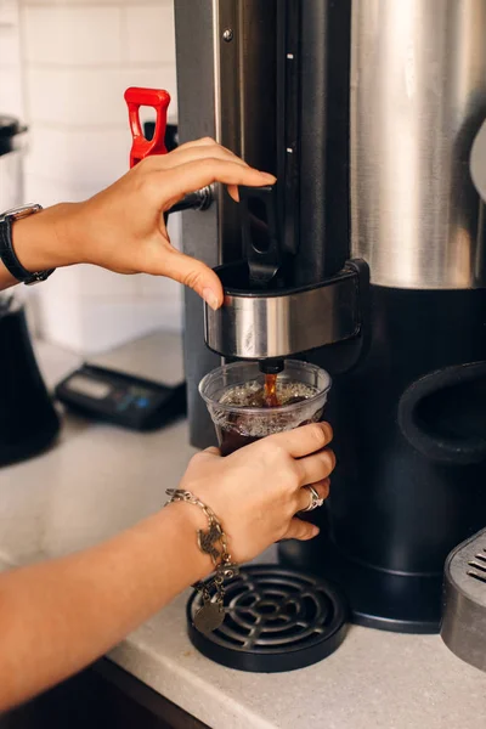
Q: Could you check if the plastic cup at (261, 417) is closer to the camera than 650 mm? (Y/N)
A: N
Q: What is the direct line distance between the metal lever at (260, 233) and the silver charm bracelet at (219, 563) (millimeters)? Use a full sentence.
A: The estimated distance from the silver charm bracelet at (219, 563) to the metal lever at (260, 233) is 246 mm.
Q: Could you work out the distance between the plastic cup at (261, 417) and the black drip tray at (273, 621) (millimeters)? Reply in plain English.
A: Straight-line distance, the plastic cup at (261, 417) to the black drip tray at (273, 621): 181 mm.
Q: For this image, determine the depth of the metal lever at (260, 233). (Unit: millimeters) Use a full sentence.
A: The distance between the camera and the metal lever at (260, 233) comes out to 1095 mm.
